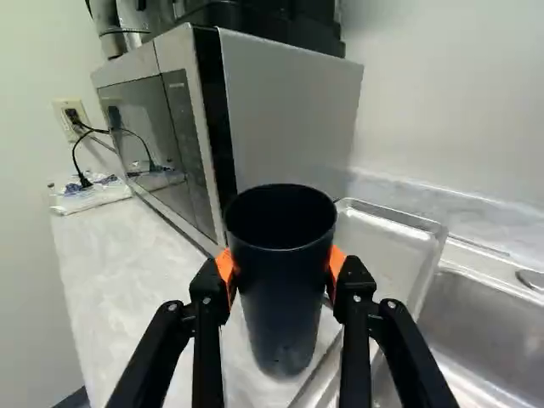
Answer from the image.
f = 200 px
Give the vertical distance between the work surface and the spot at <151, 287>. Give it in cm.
about 0.0 cm
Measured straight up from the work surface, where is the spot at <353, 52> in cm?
about 34.9 cm
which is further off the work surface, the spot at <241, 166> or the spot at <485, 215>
the spot at <241, 166>
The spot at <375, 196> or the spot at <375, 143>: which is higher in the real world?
the spot at <375, 143>
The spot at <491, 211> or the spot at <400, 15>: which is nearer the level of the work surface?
the spot at <491, 211>
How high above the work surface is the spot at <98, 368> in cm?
about 0.0 cm
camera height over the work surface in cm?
about 26.4 cm
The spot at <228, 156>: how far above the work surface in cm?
about 20.1 cm
